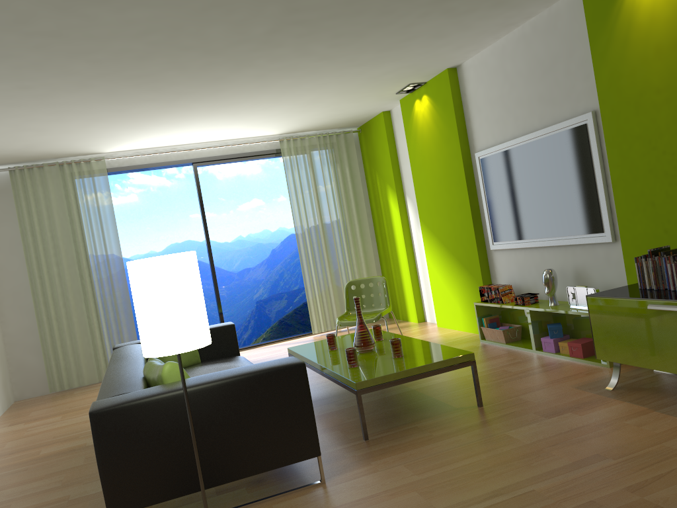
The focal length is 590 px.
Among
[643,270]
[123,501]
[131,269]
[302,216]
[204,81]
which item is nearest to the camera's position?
[131,269]

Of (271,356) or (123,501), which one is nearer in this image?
(123,501)

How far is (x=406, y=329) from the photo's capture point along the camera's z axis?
6924 millimetres

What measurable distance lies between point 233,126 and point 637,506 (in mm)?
5496

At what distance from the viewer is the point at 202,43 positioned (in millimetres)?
3929

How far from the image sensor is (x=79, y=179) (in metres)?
6.78

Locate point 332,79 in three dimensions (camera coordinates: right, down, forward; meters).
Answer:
(-0.06, -1.59, 5.36)

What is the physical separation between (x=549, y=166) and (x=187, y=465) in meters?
3.48

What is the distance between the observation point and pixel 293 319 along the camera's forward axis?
13734 millimetres

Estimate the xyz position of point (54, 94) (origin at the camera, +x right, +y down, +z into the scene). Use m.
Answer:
(-2.16, -1.21, 4.46)

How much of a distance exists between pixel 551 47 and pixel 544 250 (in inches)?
63.2

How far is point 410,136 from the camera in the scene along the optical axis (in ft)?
21.7

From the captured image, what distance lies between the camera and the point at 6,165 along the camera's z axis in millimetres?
6584

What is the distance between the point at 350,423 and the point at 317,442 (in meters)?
0.93

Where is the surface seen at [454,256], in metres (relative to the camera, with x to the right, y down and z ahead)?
(1.21, 0.02, 6.13)

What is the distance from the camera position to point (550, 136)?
4.57m

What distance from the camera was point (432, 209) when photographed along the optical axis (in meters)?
6.41

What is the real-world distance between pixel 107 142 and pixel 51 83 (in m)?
2.16

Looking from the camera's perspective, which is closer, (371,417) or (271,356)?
(371,417)

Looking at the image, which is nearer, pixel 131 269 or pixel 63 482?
pixel 131 269

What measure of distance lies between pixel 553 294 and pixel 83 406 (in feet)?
14.7

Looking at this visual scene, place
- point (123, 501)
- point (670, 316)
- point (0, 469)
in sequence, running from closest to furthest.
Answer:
point (123, 501) → point (670, 316) → point (0, 469)

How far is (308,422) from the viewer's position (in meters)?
2.89
